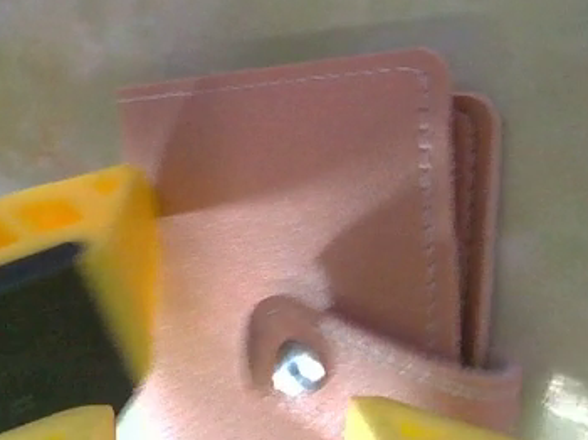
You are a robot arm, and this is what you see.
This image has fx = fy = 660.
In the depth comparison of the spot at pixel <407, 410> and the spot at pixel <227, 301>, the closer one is the spot at pixel <407, 410>.
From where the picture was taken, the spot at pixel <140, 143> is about 5.5 inches away.
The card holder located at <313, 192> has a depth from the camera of 4.6 inches.
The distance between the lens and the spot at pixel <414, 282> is 4.4 inches.
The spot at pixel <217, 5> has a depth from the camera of 5.2 inches.
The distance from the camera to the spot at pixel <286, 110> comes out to 4.6 inches.
